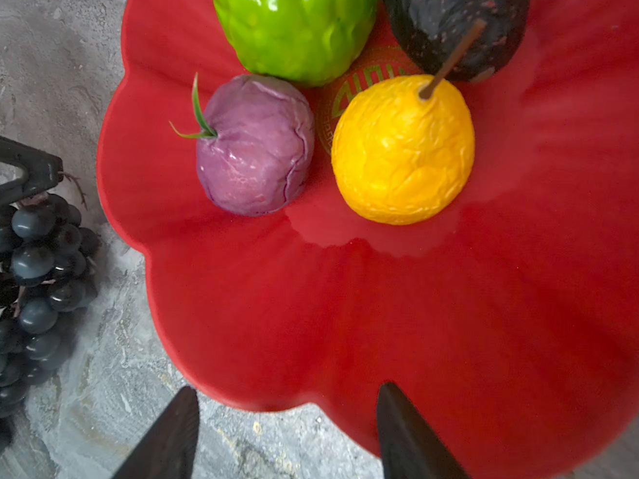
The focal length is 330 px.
Is the purple fruit at x=257, y=118's center x pixel coordinate less than the yellow fruit at x=403, y=140's? -> Yes
If a zoomed-in crop is centered on the purple fruit at x=257, y=118 and I want it on the yellow fruit at x=403, y=140 instead, which way do I slide the crop, left or right? -> Right
